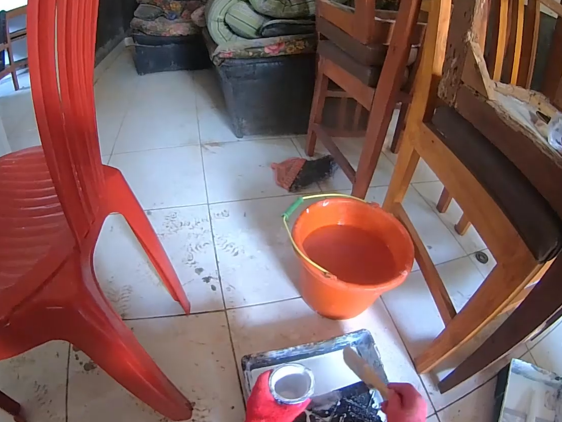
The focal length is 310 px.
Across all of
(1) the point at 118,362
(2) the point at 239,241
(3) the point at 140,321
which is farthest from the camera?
(2) the point at 239,241

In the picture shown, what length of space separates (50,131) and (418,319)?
830 mm

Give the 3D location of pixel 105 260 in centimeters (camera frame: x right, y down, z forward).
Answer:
(-48.8, 14.1, 76.7)

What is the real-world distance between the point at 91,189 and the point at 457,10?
647 millimetres

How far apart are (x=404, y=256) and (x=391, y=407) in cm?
34.5

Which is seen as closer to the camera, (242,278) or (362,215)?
(362,215)

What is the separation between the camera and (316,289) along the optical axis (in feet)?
2.35

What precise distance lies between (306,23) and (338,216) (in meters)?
0.79

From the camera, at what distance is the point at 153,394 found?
0.39m

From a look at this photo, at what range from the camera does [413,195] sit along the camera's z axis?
1.12m

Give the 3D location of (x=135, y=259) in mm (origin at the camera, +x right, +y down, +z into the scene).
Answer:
(-399, 137, 790)

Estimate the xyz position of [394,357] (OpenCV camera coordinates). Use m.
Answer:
(0.271, 0.344, 0.643)

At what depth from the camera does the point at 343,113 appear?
131.7 cm

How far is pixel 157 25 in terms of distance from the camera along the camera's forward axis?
1702 mm

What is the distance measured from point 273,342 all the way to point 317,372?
0.394ft

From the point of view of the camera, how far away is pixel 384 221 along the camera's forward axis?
27.87 inches

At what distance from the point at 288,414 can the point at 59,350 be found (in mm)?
544

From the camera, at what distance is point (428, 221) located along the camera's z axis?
1033 mm

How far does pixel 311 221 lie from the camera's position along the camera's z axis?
696 mm

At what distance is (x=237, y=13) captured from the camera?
3.553 ft

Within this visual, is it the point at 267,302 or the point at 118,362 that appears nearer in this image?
the point at 118,362

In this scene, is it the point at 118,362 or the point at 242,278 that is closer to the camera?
the point at 118,362

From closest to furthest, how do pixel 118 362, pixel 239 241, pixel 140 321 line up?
pixel 118 362, pixel 140 321, pixel 239 241
